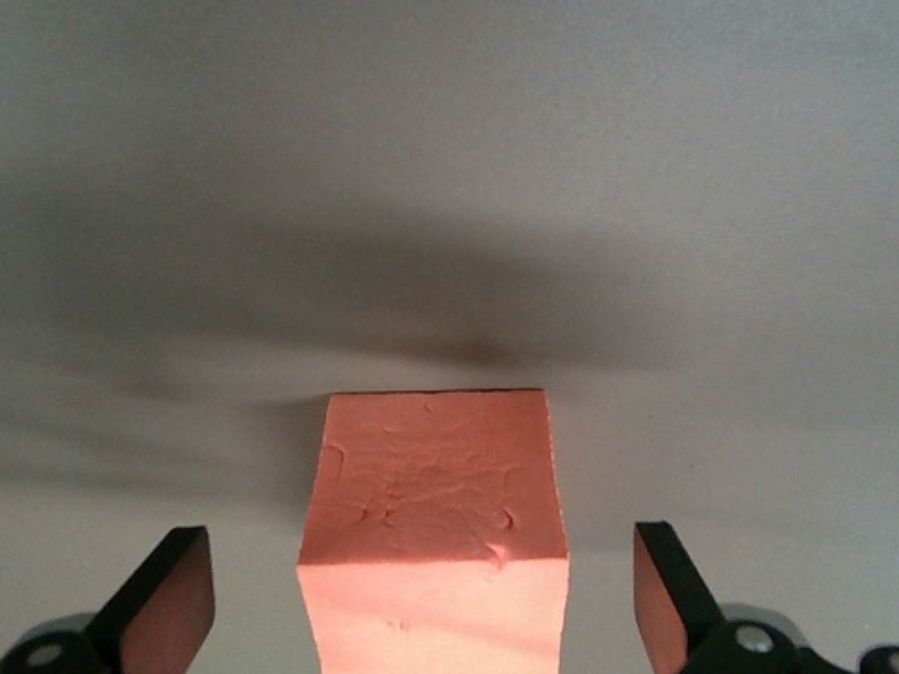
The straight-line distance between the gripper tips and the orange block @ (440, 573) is 0.3 in.
